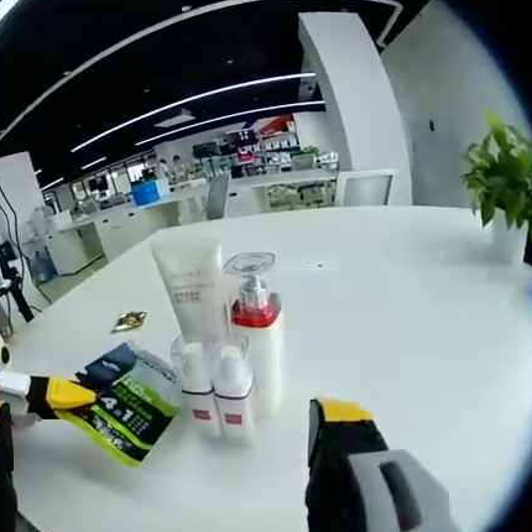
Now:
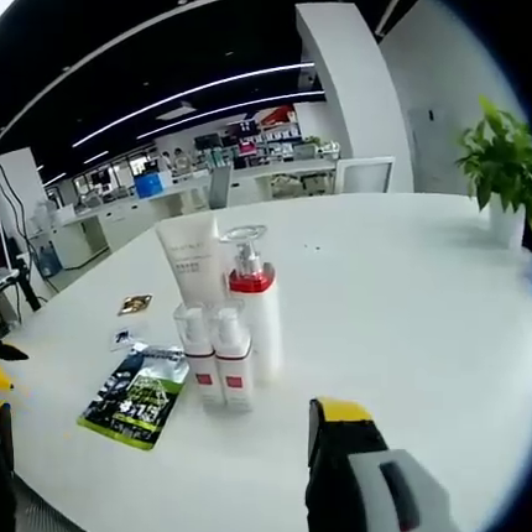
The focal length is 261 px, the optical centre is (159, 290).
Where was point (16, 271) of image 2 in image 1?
[8, 281]
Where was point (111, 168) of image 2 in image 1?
[109, 174]
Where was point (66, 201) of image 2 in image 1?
[63, 206]
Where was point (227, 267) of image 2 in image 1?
[229, 298]
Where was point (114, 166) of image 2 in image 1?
[112, 172]
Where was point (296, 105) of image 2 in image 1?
[295, 115]
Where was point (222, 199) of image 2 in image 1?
[219, 209]
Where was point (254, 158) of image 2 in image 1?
[251, 167]
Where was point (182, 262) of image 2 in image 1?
[181, 291]
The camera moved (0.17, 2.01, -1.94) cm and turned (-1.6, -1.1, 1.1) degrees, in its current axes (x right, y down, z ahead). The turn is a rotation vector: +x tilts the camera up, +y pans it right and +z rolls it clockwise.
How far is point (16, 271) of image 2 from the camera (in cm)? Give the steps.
Match in image 1: (8, 281)
Lens distortion: too large to triangulate
Estimated depth ≈ 64.1 cm
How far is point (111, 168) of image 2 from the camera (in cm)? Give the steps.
Match in image 1: (109, 174)
Lens distortion: too large to triangulate
Estimated depth ≈ 532.5 cm
